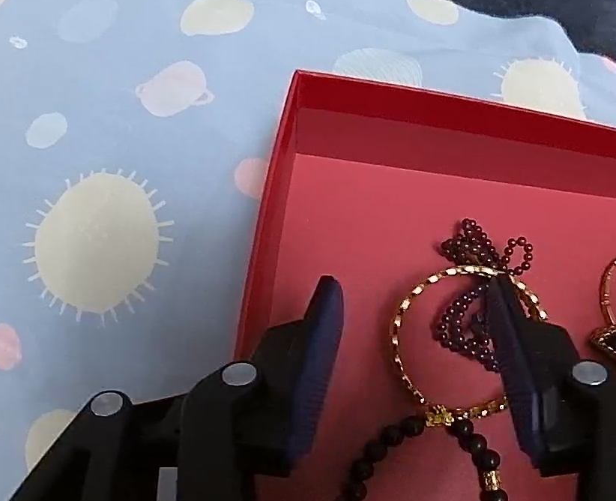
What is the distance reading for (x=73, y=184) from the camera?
19.0 centimetres

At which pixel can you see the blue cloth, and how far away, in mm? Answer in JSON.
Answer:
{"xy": [76, 144], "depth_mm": 198}

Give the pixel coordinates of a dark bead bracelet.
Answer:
[353,496]

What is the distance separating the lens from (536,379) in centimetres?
7.6

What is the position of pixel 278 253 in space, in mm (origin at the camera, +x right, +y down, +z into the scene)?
(-11, 1, 178)

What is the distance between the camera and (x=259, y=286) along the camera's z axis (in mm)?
138

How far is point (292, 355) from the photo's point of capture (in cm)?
9.5

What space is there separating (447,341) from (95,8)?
10.60 inches

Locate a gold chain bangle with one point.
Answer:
(405,354)

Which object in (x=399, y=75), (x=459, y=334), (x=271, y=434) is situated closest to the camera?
(x=271, y=434)

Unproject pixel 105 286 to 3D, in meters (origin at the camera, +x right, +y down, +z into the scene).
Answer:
(-0.081, 0.017, 0.172)

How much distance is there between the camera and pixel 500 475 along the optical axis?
0.478 feet

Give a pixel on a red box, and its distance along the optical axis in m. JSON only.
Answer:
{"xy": [510, 118], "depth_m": 0.158}

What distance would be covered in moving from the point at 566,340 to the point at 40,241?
19.5 cm

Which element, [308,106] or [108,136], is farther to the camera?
[108,136]

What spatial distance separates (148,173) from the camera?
193 mm

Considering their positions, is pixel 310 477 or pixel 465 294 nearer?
pixel 310 477

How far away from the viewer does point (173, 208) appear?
18.7cm

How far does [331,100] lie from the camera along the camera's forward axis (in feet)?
0.538

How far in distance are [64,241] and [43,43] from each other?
0.135 meters

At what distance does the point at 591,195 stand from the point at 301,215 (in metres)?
0.139
